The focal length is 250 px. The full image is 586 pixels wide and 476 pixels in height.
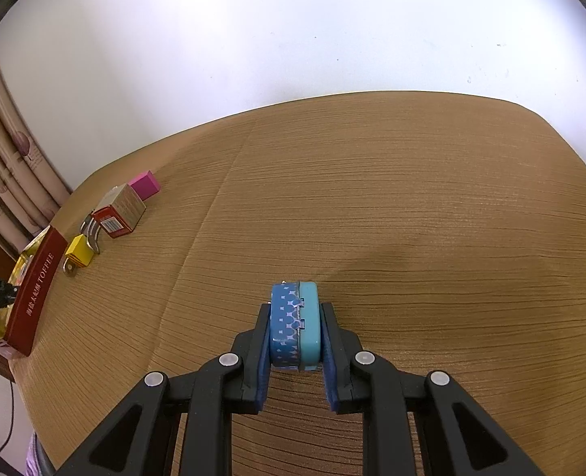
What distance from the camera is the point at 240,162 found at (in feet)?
0.838

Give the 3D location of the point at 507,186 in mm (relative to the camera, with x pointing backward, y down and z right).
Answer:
(-143, -44, 173)

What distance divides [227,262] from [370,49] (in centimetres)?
41.7

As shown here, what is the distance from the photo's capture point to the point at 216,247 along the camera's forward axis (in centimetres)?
17.9

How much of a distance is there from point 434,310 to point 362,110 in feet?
0.839

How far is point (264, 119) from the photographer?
0.328m

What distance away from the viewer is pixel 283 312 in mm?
99

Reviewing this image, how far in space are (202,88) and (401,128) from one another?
406 millimetres

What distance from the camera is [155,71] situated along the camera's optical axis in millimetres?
385

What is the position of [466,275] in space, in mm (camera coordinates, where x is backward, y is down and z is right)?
(-114, 20, 98)

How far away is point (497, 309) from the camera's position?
95 millimetres

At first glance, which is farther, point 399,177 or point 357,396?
point 399,177

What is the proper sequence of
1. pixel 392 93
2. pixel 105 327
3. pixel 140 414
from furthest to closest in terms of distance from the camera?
pixel 392 93 > pixel 105 327 > pixel 140 414

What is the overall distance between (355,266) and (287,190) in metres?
0.092

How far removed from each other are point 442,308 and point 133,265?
0.243 metres

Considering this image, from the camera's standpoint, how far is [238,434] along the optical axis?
0.312ft

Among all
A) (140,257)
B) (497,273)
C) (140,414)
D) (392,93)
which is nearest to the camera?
(140,414)

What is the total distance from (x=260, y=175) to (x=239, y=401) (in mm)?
197

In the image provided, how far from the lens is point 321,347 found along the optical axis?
0.091 meters

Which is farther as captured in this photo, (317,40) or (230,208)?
(317,40)

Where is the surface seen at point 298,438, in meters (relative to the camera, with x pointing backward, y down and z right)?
(-0.088, 0.093, 0.001)

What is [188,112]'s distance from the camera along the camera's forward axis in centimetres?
46.2

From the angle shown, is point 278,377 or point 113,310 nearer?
point 278,377
